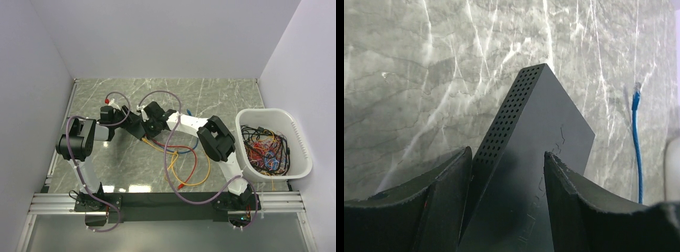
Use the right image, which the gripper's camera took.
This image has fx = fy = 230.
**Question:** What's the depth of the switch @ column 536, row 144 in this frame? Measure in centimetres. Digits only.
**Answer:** 16.4

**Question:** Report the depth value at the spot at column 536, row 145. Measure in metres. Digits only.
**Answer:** 0.164

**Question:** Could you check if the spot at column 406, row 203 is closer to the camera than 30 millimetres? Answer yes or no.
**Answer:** No.

